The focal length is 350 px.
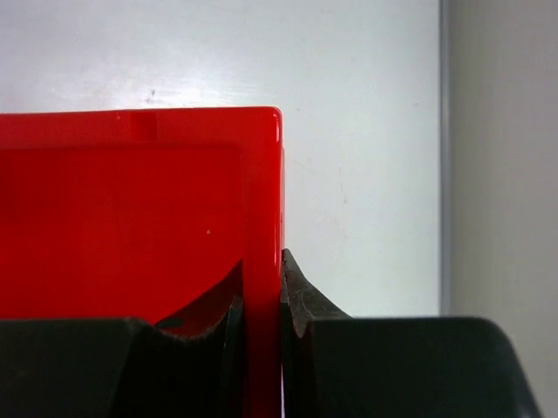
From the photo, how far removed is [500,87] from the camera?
462mm

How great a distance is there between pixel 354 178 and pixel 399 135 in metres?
0.095

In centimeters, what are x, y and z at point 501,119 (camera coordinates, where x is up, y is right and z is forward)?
(12.5, 30.2, 46.5)

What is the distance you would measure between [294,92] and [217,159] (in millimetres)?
218

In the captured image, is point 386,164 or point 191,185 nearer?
point 191,185

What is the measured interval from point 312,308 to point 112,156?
0.119m

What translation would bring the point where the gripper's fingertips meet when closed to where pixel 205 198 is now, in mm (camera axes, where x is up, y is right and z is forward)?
(25, -30, 10)

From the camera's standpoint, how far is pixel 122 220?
15.6cm

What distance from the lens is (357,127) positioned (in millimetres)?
396

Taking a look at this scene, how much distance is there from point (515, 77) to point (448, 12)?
0.137 metres

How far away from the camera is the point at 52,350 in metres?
0.032

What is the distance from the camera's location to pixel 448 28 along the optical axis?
0.490 m

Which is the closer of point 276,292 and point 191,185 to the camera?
point 276,292

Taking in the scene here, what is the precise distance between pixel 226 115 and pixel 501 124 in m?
0.502

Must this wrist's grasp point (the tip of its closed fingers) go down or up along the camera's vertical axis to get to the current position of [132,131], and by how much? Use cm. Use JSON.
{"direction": "up", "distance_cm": 4.0}

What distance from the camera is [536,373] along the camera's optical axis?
453 millimetres

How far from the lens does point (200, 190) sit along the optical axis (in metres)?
0.159

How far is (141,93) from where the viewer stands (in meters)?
0.273

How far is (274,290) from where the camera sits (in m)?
0.092

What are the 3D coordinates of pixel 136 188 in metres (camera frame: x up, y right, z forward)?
(0.010, -0.065, 0.155)

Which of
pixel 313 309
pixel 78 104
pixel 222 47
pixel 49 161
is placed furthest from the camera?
pixel 222 47

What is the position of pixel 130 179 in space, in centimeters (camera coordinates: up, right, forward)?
(1.4, -6.8, 15.5)

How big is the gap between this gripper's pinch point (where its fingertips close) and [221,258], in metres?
0.026

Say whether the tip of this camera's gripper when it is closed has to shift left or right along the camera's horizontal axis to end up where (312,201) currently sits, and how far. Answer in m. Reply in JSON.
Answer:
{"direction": "right", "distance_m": 0.039}

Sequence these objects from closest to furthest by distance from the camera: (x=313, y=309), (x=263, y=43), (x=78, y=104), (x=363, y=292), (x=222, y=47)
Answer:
(x=313, y=309) → (x=78, y=104) → (x=222, y=47) → (x=263, y=43) → (x=363, y=292)

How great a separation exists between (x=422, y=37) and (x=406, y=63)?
50mm

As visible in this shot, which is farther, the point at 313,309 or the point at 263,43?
the point at 263,43
